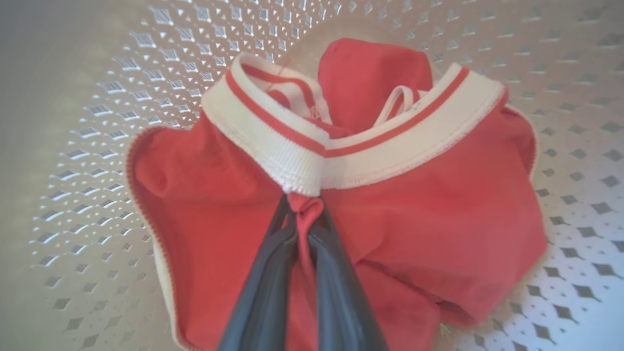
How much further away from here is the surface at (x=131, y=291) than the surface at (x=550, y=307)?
~61 millimetres

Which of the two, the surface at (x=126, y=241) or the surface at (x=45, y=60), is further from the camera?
The surface at (x=45, y=60)

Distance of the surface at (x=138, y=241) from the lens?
~173 millimetres

